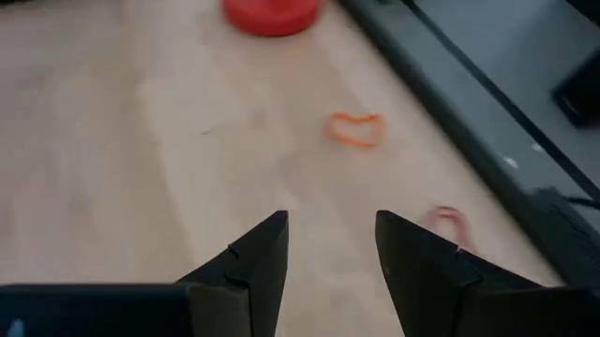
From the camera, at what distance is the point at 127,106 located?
1.124ft

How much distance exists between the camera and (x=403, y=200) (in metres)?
0.308

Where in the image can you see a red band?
[450, 225]

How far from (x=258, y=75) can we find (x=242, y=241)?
328 millimetres

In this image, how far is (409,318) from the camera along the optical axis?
0.081 metres

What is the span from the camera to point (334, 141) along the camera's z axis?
33.6 cm

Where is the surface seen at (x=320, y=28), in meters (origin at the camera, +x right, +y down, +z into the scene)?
(0.026, -0.197, 0.419)

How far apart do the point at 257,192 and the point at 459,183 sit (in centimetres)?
21.3

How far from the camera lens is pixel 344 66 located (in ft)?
1.274

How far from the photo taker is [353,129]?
34.5cm

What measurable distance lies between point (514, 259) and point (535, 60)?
1573mm

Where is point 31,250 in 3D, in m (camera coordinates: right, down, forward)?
(-0.240, 0.071, 0.267)

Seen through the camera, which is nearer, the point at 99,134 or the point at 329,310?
the point at 329,310

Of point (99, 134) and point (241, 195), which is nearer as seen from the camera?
point (241, 195)

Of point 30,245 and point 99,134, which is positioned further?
point 99,134

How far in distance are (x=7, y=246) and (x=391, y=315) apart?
342mm

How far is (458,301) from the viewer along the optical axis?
0.059m

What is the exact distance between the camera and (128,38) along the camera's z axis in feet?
1.285
